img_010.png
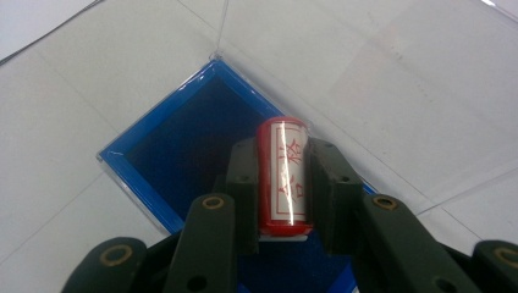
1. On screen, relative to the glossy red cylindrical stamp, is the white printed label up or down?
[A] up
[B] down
[A] up
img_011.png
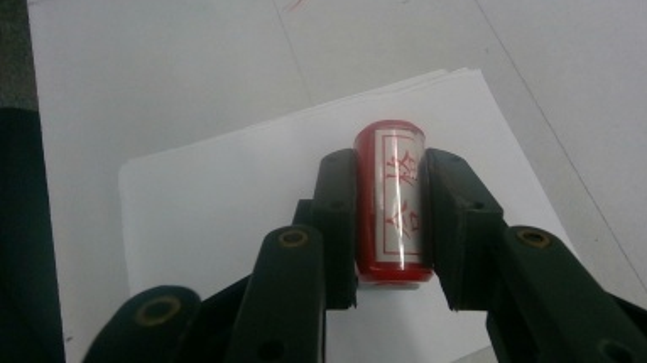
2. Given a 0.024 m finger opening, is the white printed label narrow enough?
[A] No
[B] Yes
[B] Yes
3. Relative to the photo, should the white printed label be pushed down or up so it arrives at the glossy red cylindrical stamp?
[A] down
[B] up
[A] down
